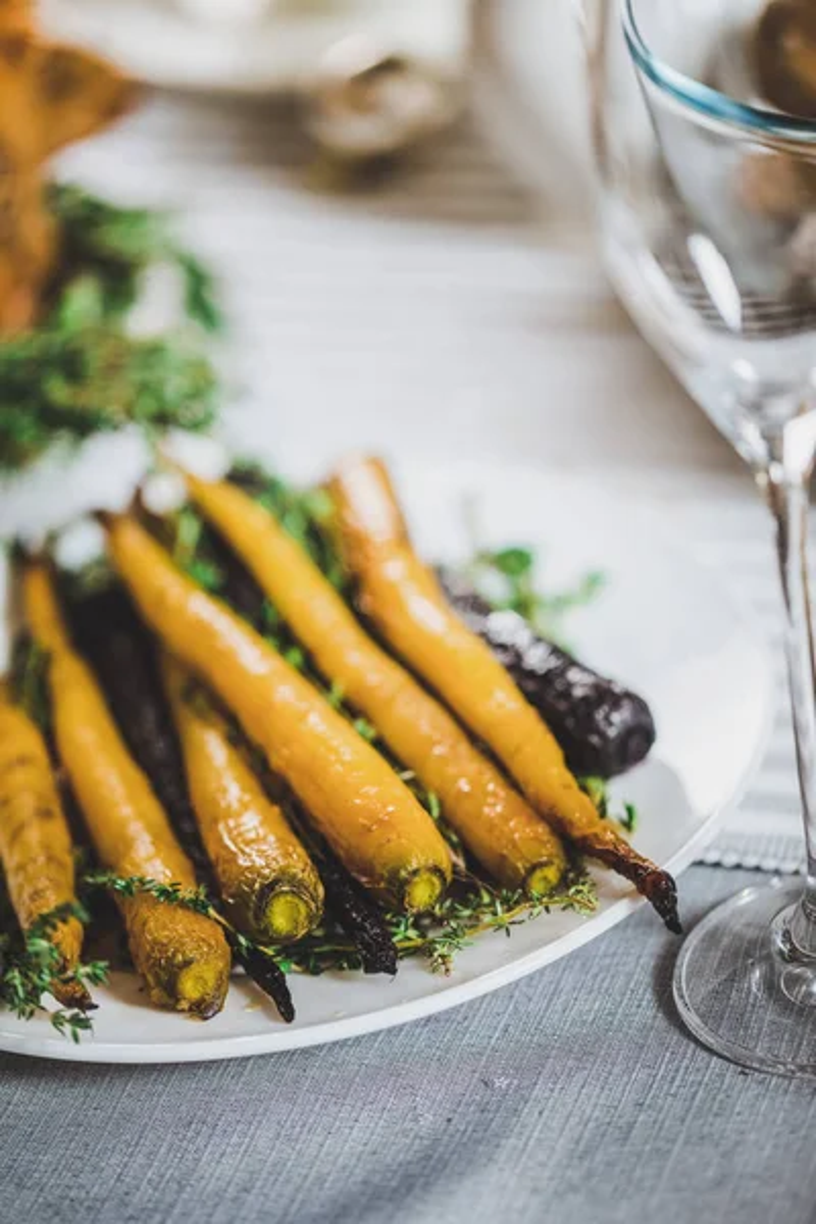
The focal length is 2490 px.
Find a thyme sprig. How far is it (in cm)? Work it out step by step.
Location: (527, 590)
Endpoints: (468, 564), (584, 606)
Apparent size = sqrt((584 - 468)^2 + (606 - 564)^2) = 123 px
Physical size: about 3.3 cm
Distance from the camera = focal length * physical size / apparent size = 2490 * 3.3 / 123 = 66.8 cm
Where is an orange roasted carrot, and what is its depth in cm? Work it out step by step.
Location: (470, 672)
Endpoints: (331, 484), (674, 929)
Apparent size = sqrt((674 - 331)^2 + (929 - 484)^2) = 562 px
Physical size: about 13.7 cm
Distance from the camera = focal length * physical size / apparent size = 2490 * 13.7 / 562 = 60.7 cm
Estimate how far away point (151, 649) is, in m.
0.656
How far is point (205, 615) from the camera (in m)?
0.628
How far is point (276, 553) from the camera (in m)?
0.654
